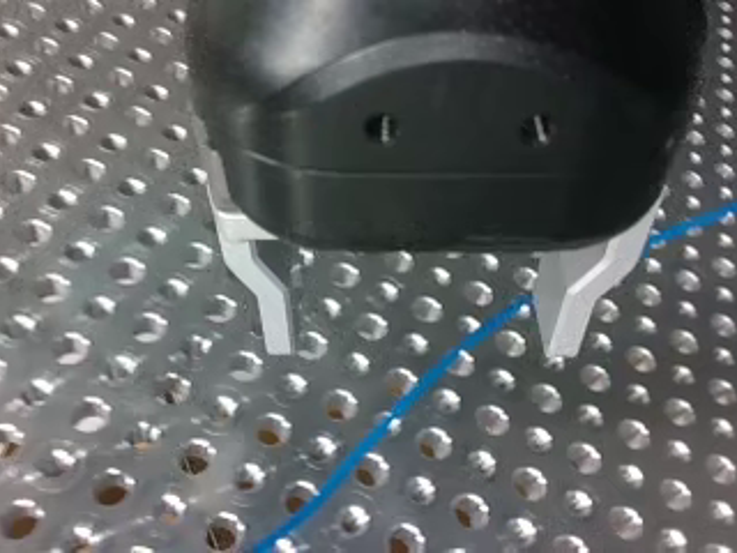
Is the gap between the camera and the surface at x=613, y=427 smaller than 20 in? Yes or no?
Yes
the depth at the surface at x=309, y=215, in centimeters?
8.9 cm
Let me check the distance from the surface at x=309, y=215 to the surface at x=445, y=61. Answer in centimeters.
2.7 cm
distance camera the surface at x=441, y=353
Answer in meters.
0.207 m
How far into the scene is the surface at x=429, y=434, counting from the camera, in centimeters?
19.1 cm
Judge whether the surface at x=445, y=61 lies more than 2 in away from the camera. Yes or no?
Yes
